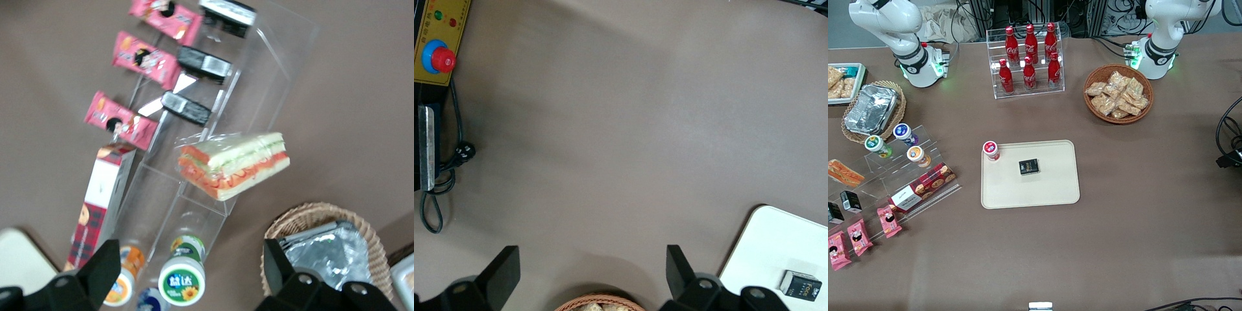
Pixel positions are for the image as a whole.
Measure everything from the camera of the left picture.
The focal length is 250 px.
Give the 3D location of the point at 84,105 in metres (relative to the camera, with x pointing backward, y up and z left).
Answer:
(-0.493, 0.101, 0.250)

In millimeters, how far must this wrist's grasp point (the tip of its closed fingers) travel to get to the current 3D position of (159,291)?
270

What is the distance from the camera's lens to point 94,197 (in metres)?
0.402

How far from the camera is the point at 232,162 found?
0.848ft

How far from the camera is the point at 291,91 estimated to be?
48.2cm

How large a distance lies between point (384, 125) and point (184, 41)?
0.417 m

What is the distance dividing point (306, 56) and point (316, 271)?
0.412 m

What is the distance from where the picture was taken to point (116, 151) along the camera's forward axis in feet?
1.324

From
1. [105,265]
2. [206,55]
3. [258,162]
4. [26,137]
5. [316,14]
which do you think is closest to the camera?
[105,265]

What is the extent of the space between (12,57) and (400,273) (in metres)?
0.889

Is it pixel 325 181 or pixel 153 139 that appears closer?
pixel 153 139

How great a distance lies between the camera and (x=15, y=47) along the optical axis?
0.479m

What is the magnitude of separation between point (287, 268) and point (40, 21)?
59.5 cm

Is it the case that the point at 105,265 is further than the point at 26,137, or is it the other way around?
the point at 26,137

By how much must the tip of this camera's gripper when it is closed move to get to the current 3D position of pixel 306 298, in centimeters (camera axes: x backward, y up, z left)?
(7.1, 0.5, -4.2)

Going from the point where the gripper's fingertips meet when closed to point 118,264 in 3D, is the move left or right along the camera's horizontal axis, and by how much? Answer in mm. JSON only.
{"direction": "left", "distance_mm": 42}

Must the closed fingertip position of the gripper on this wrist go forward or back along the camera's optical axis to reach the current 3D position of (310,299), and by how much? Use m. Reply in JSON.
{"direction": "back", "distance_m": 0.071}

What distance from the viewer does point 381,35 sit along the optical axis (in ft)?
1.520

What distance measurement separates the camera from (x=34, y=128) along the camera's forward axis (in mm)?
501

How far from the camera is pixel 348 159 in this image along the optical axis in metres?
0.498

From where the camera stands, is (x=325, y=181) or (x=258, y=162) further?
(x=325, y=181)

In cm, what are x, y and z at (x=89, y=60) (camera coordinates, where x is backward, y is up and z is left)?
(-48.1, 18.5, 23.4)

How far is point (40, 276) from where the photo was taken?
21.42 inches

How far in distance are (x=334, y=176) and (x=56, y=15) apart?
627mm

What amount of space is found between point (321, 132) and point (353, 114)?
7.2 cm

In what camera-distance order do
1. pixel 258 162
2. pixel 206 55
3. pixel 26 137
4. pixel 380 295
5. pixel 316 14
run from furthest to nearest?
pixel 26 137
pixel 316 14
pixel 206 55
pixel 258 162
pixel 380 295

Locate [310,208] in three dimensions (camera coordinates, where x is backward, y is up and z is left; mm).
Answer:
(-482, -103, -194)
